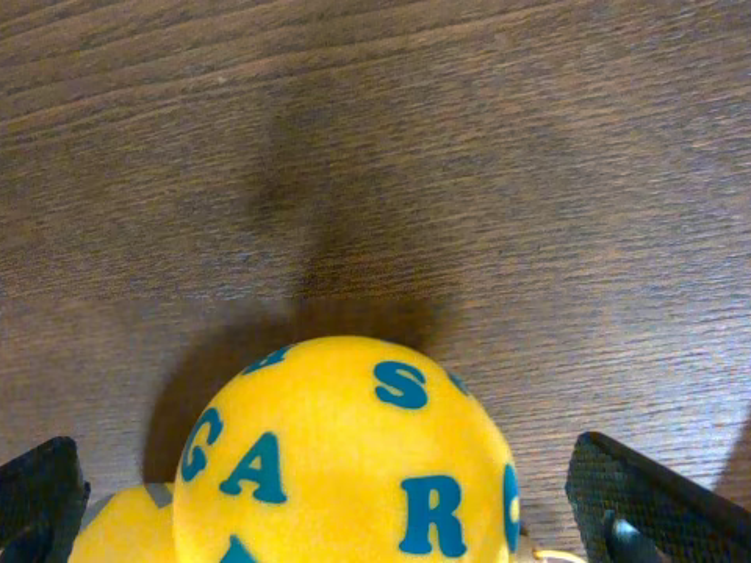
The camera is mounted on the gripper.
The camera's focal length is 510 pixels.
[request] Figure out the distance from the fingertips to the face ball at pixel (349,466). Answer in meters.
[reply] 0.019
